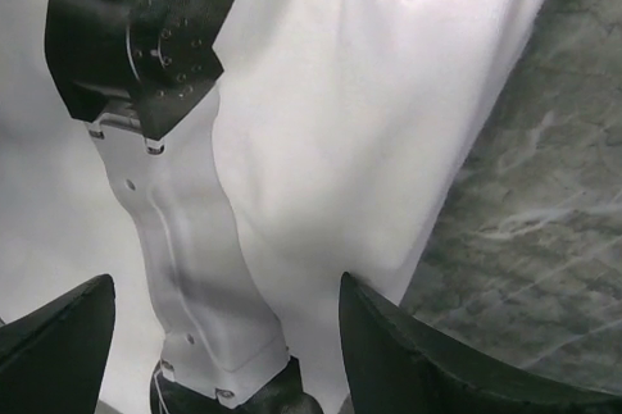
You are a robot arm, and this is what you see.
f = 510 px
Question: Horizontally speaking, is the white cloth @ (373, 39) right of the tool tip?
a. No
b. Yes
Answer: b.

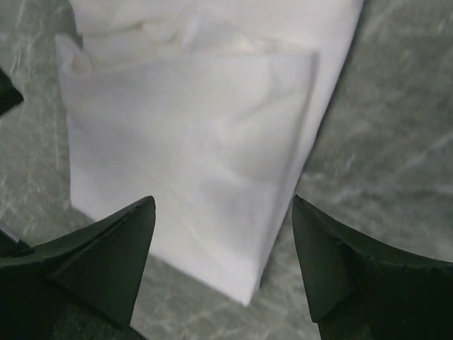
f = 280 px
Question: Horizontally speaking, is the white cloth @ (195, 100) right of the tool tip?
a. No
b. Yes
Answer: a.

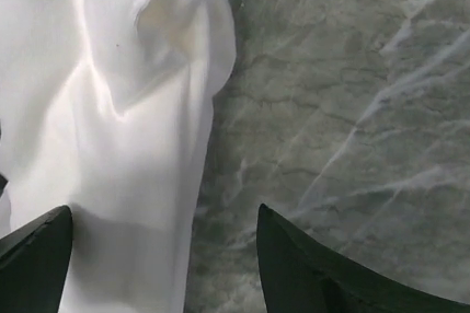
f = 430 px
Question: Horizontally speaking, is the white cloth @ (99, 74) right of the tool tip?
a. Yes
b. No
Answer: b.

